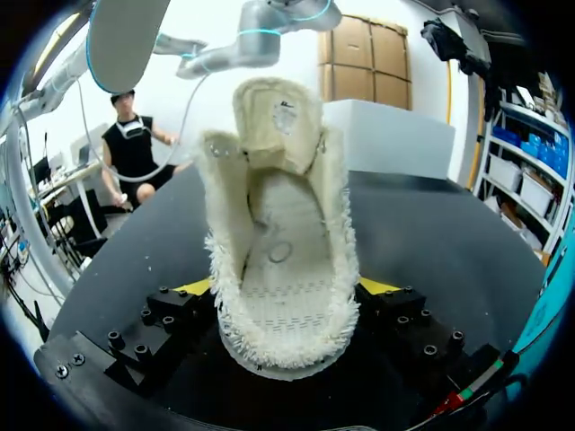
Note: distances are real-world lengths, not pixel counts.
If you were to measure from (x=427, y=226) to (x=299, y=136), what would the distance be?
0.607 feet

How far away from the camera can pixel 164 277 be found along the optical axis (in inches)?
5.00

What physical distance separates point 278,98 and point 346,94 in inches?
54.49

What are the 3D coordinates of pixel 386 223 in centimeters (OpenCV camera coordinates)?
(11.4, 1.1, 19.7)

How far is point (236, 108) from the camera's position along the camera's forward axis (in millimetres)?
136

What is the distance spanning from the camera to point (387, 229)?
186 mm

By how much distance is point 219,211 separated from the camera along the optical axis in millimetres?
100

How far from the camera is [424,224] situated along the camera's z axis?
192 millimetres

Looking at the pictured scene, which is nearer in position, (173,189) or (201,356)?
(201,356)

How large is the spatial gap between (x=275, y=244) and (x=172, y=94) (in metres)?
1.838

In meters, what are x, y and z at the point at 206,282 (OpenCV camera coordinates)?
(-0.045, 0.038, 0.094)

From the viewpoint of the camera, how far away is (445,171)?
1.145ft

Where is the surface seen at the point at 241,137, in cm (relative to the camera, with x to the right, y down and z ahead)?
(-3.9, -6.5, 15.1)

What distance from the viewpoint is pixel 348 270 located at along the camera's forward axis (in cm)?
8.5

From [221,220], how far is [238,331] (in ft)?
0.190

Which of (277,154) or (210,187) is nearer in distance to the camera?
(210,187)

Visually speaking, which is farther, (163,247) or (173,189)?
(173,189)

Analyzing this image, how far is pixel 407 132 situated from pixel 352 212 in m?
0.253

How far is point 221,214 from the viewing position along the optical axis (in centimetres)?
10.0

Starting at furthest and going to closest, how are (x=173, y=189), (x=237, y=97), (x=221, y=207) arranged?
(x=173, y=189), (x=237, y=97), (x=221, y=207)

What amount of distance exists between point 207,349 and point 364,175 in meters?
0.356

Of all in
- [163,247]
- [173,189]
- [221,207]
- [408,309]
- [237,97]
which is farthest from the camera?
[173,189]

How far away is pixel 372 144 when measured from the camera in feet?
1.083
